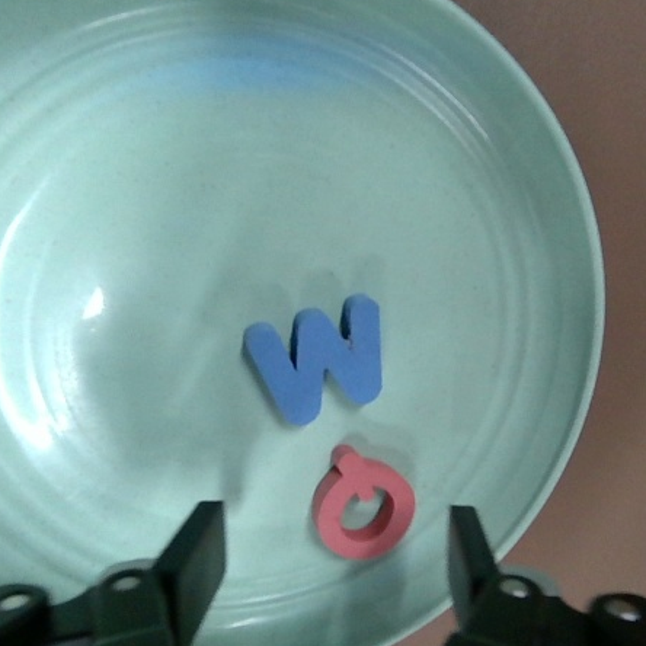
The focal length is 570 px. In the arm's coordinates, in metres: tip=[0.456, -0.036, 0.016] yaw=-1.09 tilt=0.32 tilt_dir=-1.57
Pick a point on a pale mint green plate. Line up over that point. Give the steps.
Pale mint green plate: pixel (153, 166)
Spot straight below the gripper: (326, 520)
Offset right in the image ≈ -0.041 m
Offset up in the image ≈ 0.108 m
Image right, in the arm's axes = (cos(yaw), sin(yaw)) = (cos(-1.09), sin(-1.09)) = (0.462, -0.887)
Image up, in the arm's axes = (-sin(yaw), cos(yaw)) = (0.887, 0.462)
Move = offset right * image right + offset up * image up = -0.041 * (0.462, -0.887) + 0.108 * (0.887, 0.462) = (0.077, 0.086) m
Goal = tip + move = (0.456, -0.036) + (0.077, 0.086) = (0.533, 0.050) m
Distance to move = sqrt(0.077^2 + 0.086^2) = 0.115 m
Lined up to begin with (within 0.02 m)? 0.115 >= 0.02, so no
